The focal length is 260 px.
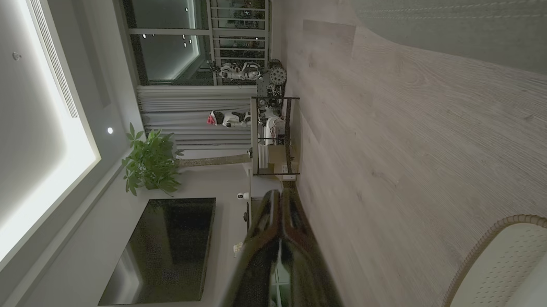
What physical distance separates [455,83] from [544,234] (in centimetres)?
38.7

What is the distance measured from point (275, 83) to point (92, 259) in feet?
8.930

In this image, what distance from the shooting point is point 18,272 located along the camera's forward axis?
224.2 centimetres

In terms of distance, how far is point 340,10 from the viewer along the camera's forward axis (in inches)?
53.01

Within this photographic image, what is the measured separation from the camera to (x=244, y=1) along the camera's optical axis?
3.540 metres

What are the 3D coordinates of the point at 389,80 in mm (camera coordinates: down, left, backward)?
(-255, -404, -898)

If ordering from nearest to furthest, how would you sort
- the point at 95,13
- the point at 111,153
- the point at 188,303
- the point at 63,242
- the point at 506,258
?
the point at 506,258 < the point at 188,303 < the point at 63,242 < the point at 95,13 < the point at 111,153

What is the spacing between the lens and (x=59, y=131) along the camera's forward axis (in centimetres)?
311.6

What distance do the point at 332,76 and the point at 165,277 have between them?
212.8 centimetres

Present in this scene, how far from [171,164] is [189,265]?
5.415ft

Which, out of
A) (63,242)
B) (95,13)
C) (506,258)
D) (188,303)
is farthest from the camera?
(95,13)

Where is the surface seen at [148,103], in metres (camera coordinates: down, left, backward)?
(-0.748, 1.889, -3.980)

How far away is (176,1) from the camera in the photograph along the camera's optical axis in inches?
140.14

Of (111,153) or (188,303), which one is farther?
(111,153)

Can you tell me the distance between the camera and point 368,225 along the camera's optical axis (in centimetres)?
111.3

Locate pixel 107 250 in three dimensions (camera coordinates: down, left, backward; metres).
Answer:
(0.970, 1.650, -2.598)

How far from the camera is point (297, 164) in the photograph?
104.83 inches

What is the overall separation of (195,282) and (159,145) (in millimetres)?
2202

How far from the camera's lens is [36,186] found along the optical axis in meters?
2.775

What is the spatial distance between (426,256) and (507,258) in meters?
0.376

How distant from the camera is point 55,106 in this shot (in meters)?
3.068

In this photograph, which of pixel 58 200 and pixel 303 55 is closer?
pixel 303 55

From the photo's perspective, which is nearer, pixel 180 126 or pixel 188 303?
pixel 188 303
